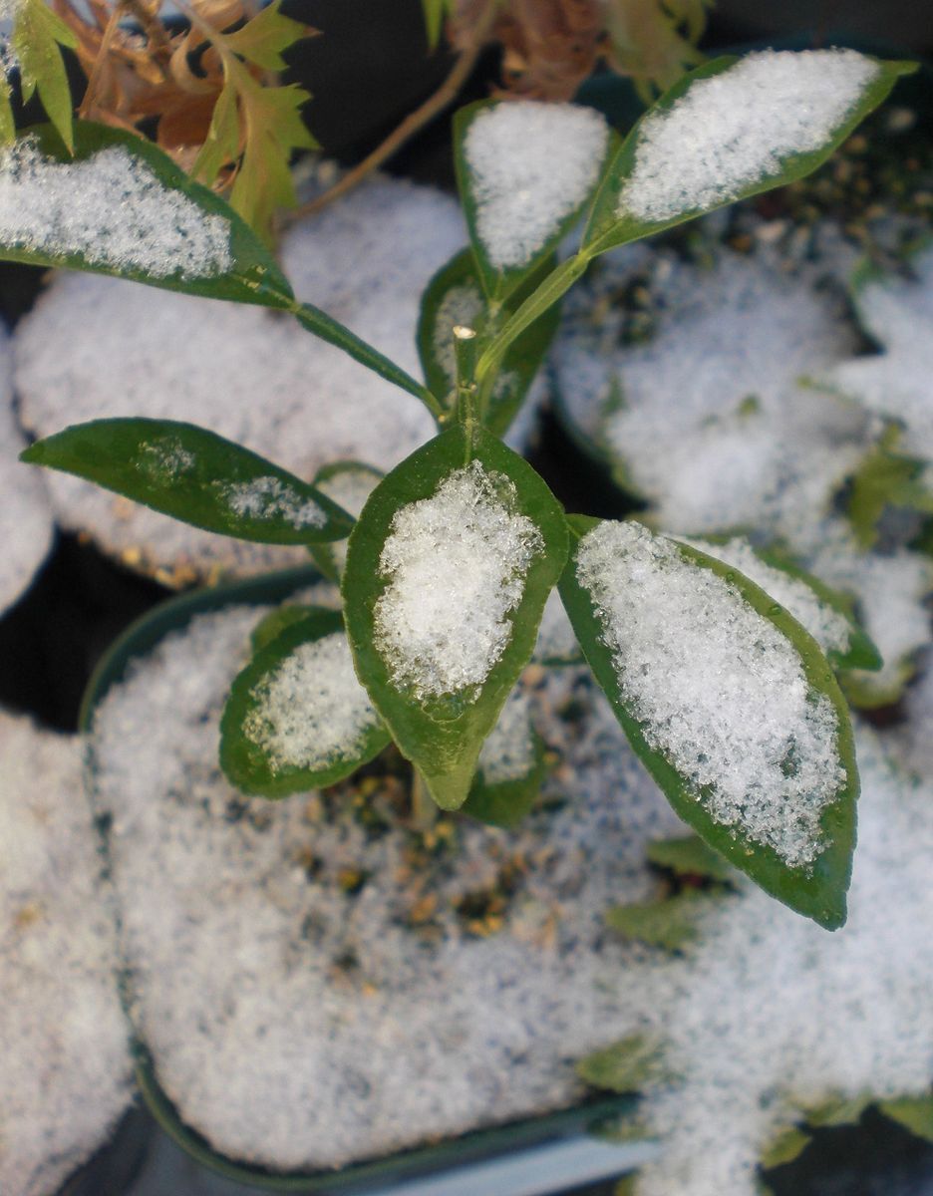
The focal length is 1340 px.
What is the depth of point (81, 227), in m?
0.176
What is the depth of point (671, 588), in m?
0.173
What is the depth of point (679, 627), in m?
0.170
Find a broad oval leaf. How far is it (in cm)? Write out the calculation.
Location: (723, 710)
Endpoints: (575, 515), (844, 917)
Size in pixels = √((844 - 575)² + (917 - 515)²) = 484 px
Physical size ≈ 6.0 cm
Depth = focal length × physical size / size in pixels = 1340 × 6.0 / 484 = 16.6 cm
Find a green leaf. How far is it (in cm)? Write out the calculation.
Location: (678, 788)
Endpoints: (578, 515), (843, 921)
Size in pixels = √((843 - 578)² + (921 - 515)²) = 485 px
Physical size ≈ 6.0 cm
Depth = focal length × physical size / size in pixels = 1340 × 6.0 / 485 = 16.6 cm
